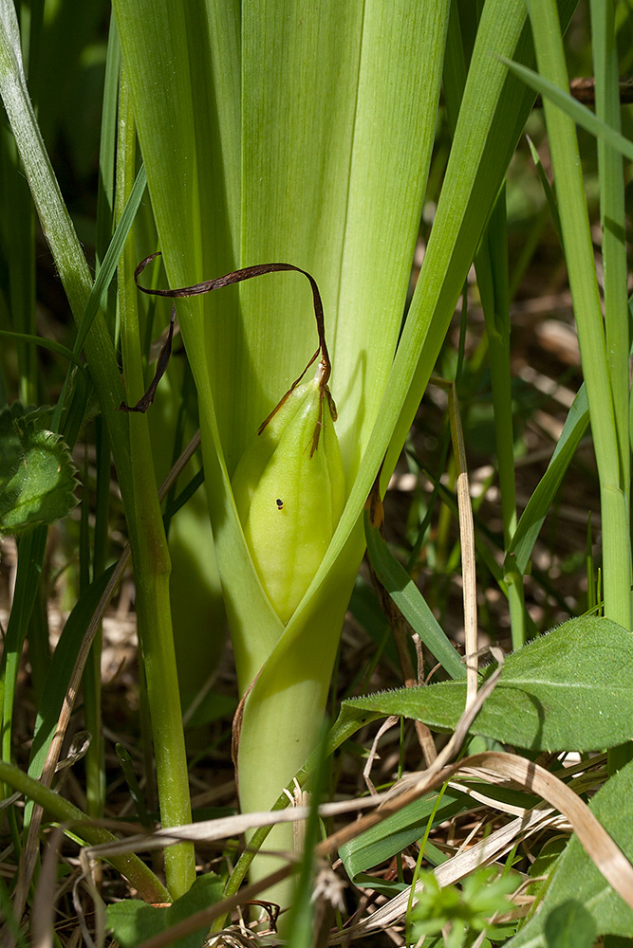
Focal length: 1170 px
- From the camera, how far is the green grass blade at [549, 483] (inches)? A rough figure will do. Number only.
= 8
- From where this photo was taken, how far away is the green plant stalk at [150, 549] (inches)? A rough figure will do. Number only.
= 8
